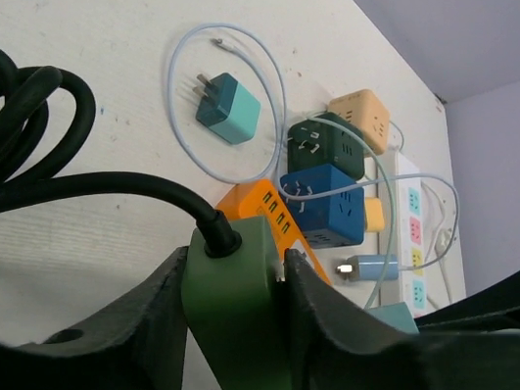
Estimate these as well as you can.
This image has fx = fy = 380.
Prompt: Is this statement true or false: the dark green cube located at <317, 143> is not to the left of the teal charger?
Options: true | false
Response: true

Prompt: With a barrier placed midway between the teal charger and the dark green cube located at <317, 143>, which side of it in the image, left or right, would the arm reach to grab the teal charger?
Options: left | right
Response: left

